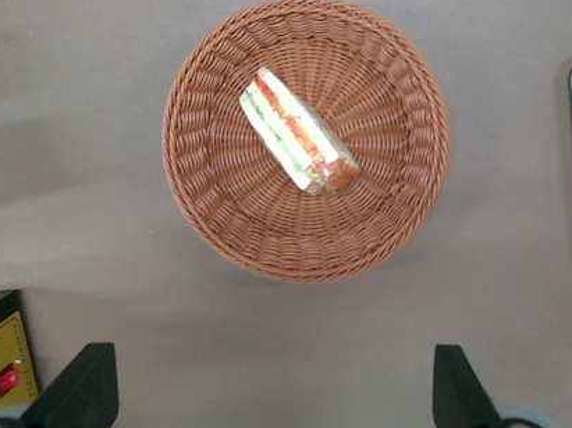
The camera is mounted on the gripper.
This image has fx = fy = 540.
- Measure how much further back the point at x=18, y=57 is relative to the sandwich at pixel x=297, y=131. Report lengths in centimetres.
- 10.2 centimetres
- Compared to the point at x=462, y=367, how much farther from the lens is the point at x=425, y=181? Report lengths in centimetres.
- 41.9 centimetres
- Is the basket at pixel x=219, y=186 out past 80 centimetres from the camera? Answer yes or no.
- no
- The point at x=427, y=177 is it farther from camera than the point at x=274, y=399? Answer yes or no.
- no
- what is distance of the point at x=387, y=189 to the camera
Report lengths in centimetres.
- 58.6 centimetres
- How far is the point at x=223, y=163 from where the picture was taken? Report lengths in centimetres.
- 60.2 centimetres
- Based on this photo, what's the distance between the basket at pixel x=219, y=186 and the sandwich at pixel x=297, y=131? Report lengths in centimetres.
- 14.1 centimetres
